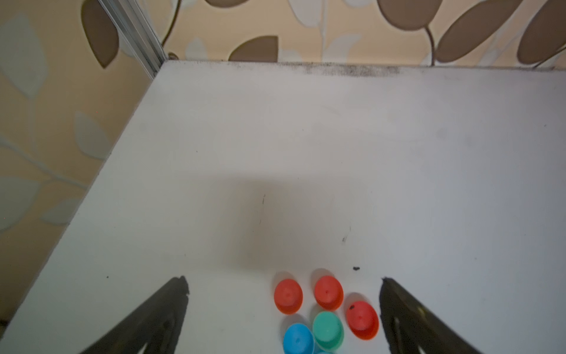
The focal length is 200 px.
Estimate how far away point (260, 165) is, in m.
0.25
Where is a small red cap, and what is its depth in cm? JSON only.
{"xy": [329, 293], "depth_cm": 18.3}
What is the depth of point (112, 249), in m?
0.22
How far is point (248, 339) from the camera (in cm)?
17.3
